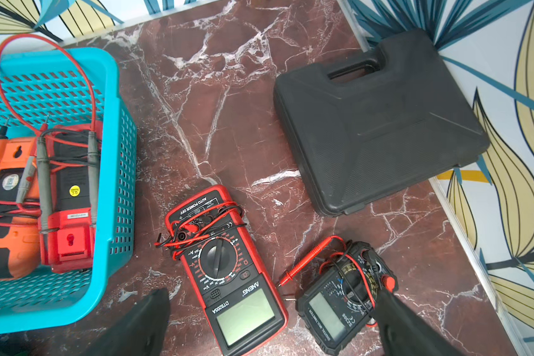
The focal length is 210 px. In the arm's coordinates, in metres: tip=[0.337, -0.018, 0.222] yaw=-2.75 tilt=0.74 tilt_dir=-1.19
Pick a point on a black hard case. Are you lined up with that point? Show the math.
Black hard case: at (380, 130)
Going straight down, the gripper lands at: (267, 262)
Gap right in the picture ≈ 0.139 m
Gap up in the picture ≈ 0.151 m
Picture right, in the arm's axes = (cos(yaw), sin(yaw)) = (cos(-2.75), sin(-2.75)) = (-0.924, -0.382)
Picture up, in the arm's axes = (-sin(yaw), cos(yaw)) = (0.382, -0.924)
Move = gap right * picture right + gap up * picture up = 0.139 * (-0.924, -0.382) + 0.151 * (0.382, -0.924) = (-0.071, -0.193) m
New position = tip + move = (0.337, -0.018) + (-0.071, -0.193) = (0.266, -0.211) m
Length of the move = sqrt((-0.071)^2 + (-0.193)^2) = 0.206 m
Lined up (within 0.02 m)? 0.206 >= 0.02, so no
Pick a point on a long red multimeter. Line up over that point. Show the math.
Long red multimeter: at (240, 301)
Going straight down, the gripper lands at: (267, 262)
Gap right in the picture ≈ -0.031 m
Gap up in the picture ≈ -0.039 m
Picture right, in the arm's axes = (cos(yaw), sin(yaw)) = (cos(-2.75), sin(-2.75)) = (-0.924, -0.382)
Picture up, in the arm's axes = (-sin(yaw), cos(yaw)) = (0.382, -0.924)
Move = gap right * picture right + gap up * picture up = -0.031 * (-0.924, -0.382) + (-0.039) * (0.382, -0.924) = (0.014, 0.048) m
New position = tip + move = (0.337, -0.018) + (0.014, 0.048) = (0.351, 0.030) m
Length of the move = sqrt(0.014^2 + 0.048^2) = 0.050 m
Lined up before moving (within 0.02 m)? 0.050 >= 0.02, so no
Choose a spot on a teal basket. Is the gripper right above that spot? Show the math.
Teal basket: at (43, 300)
Going straight down, the gripper lands at: (267, 262)
Gap right in the picture ≈ -0.215 m
Gap up in the picture ≈ -0.028 m
Picture right, in the arm's axes = (cos(yaw), sin(yaw)) = (cos(-2.75), sin(-2.75)) = (-0.924, -0.382)
Picture up, in the arm's axes = (-sin(yaw), cos(yaw)) = (0.382, -0.924)
Move = gap right * picture right + gap up * picture up = -0.215 * (-0.924, -0.382) + (-0.028) * (0.382, -0.924) = (0.188, 0.108) m
New position = tip + move = (0.337, -0.018) + (0.188, 0.108) = (0.525, 0.090) m
Length of the move = sqrt(0.188^2 + 0.108^2) = 0.217 m
Lined up (within 0.02 m)? 0.217 >= 0.02, so no
